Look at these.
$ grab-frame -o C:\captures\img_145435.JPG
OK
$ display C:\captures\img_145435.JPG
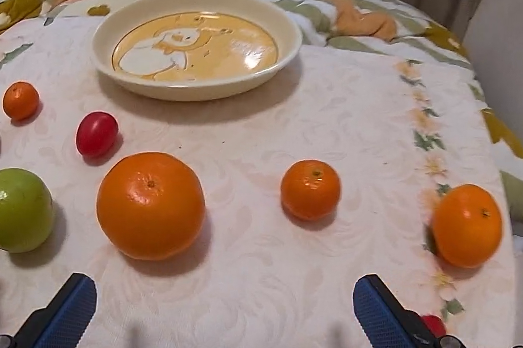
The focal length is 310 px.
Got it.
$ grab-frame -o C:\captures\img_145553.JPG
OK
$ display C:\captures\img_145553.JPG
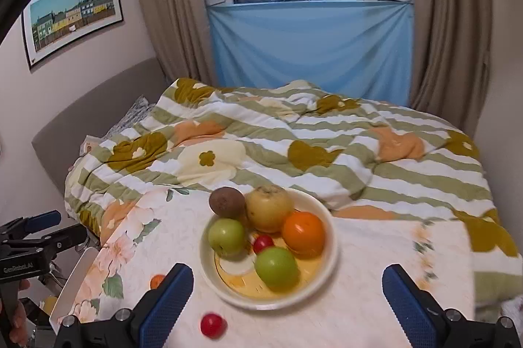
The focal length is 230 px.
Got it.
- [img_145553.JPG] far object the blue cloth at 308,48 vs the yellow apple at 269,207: blue cloth
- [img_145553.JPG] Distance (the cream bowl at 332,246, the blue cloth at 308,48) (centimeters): 135.2
